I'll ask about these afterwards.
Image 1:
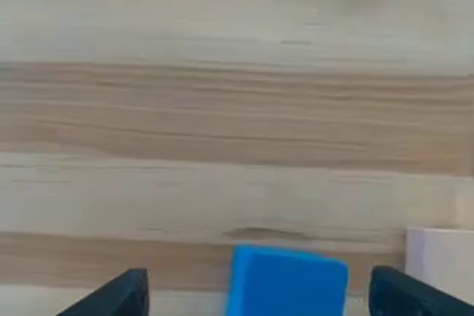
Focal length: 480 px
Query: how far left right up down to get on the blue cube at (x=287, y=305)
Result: right by 0.8 centimeters and down by 1.8 centimeters
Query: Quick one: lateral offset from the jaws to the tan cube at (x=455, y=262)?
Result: right by 6.9 centimeters
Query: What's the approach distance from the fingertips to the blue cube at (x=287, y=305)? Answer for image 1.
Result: 2.1 centimeters
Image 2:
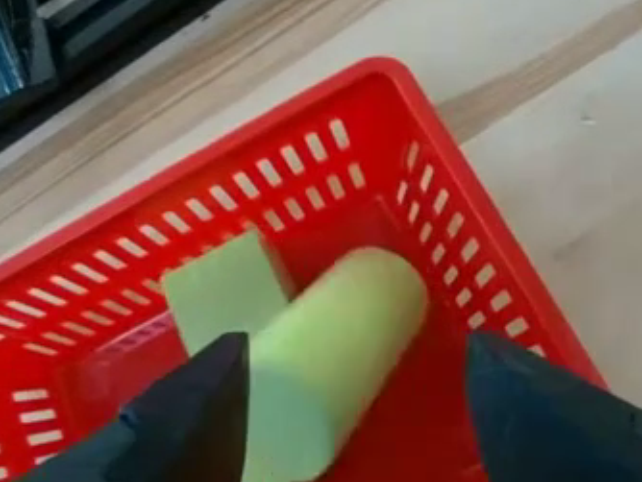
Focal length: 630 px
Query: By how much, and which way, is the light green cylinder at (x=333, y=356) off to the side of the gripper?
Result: left by 0.4 centimeters
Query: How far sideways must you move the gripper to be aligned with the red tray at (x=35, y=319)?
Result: left by 8.9 centimeters
